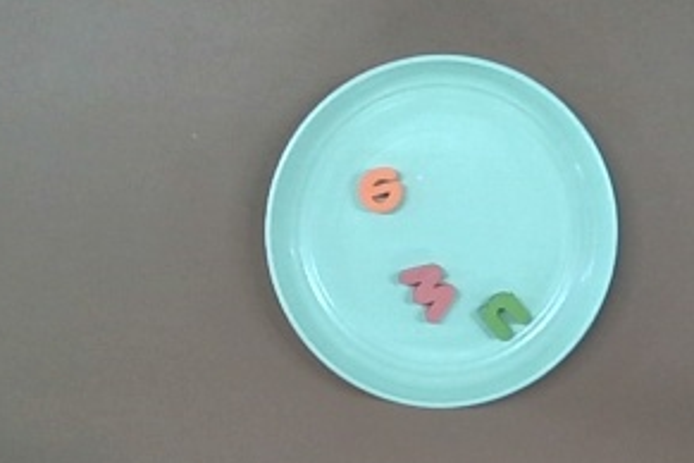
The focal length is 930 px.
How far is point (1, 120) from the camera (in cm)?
53.4
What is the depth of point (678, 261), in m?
0.548
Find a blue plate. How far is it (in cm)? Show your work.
Location: (509, 204)
Edge pixels: (265, 231), (616, 231)
Apparent size = 616 − 265 = 351 px
Actual size ≈ 19.8 cm
Depth = focal length × actual size / apparent size = 930 × 19.8 / 351 = 52.5 cm
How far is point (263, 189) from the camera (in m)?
0.541
